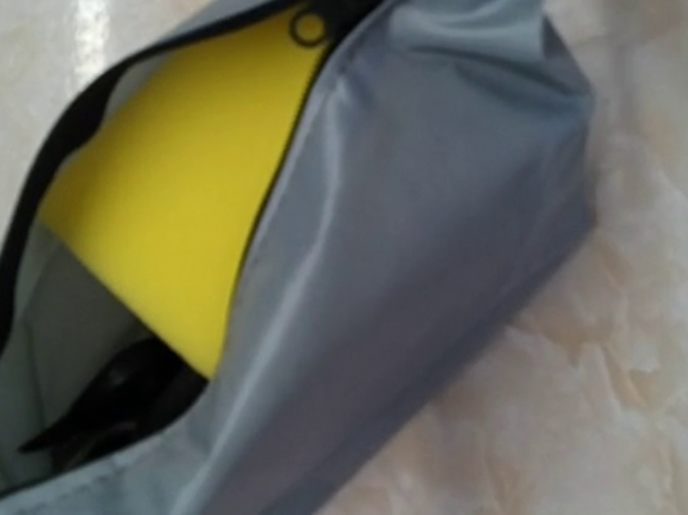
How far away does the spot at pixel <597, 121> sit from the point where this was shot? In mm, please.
about 245 mm
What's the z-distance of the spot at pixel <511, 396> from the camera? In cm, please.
about 23.1 cm
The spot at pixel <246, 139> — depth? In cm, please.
about 15.0 cm
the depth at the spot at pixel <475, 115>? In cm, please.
about 15.5 cm
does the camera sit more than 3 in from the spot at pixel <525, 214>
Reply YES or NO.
YES
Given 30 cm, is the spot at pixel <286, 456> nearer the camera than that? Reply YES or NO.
YES
